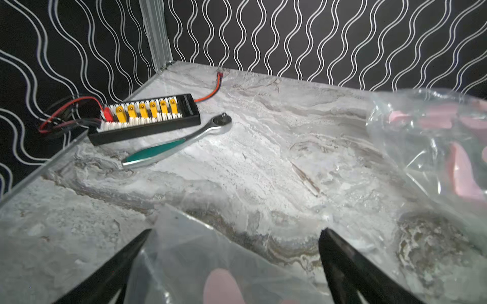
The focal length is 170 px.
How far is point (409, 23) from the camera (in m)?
0.36
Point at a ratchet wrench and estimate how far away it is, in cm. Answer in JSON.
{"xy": [151, 154], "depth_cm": 20.0}
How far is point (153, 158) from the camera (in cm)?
20.0
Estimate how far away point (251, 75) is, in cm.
41.0
